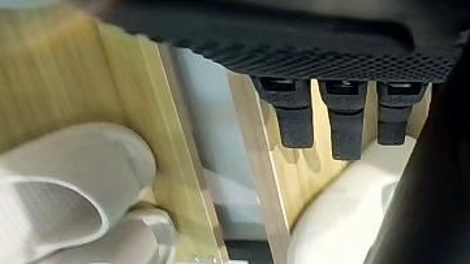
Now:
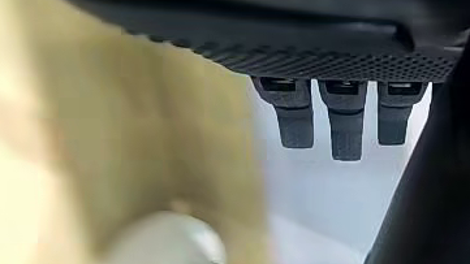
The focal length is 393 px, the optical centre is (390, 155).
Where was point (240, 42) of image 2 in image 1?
on the gripper
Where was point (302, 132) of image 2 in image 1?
on the gripper
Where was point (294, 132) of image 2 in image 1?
on the gripper
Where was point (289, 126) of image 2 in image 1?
on the gripper
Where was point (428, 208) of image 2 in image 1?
on the gripper
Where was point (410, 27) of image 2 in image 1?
on the gripper
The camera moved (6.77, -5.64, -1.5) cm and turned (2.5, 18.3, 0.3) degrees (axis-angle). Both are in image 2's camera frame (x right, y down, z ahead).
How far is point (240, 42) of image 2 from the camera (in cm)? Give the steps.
Same point in image 1: it moves with the camera, so can't triangulate
Estimated depth ≈ 6.5 cm
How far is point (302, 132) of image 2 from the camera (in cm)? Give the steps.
Same point in image 1: it moves with the camera, so can't triangulate
Estimated depth ≈ 17.1 cm
